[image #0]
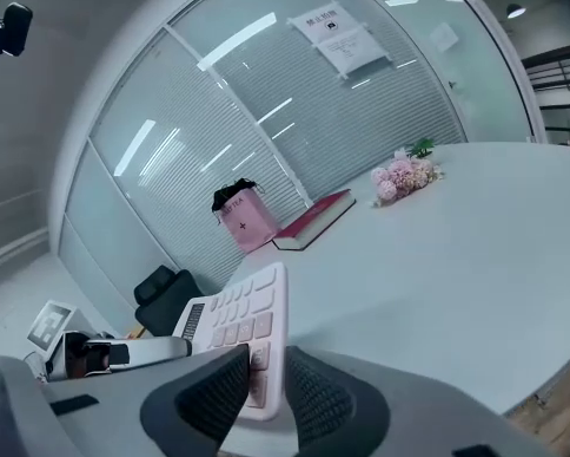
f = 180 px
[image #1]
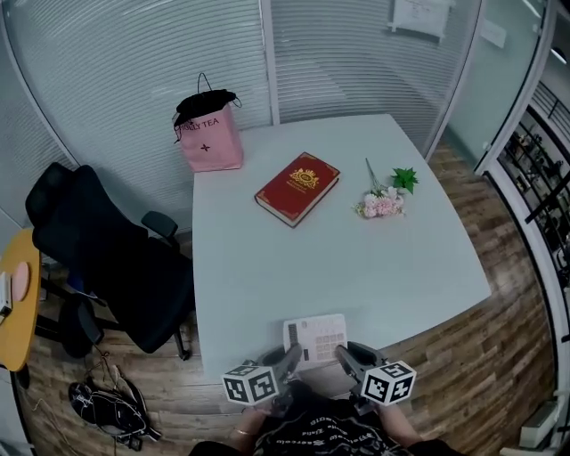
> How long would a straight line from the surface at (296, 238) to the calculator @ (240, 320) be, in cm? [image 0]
38.3cm
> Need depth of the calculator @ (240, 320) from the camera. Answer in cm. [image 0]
12.2cm
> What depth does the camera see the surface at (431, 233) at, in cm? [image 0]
24.4cm
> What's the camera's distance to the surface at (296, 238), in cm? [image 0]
49.7cm
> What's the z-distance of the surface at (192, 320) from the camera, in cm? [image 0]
15.1cm
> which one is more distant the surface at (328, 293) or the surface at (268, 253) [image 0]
the surface at (268, 253)
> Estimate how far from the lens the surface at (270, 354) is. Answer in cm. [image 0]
9.6cm
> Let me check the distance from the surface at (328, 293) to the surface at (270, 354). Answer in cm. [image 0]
19.6cm
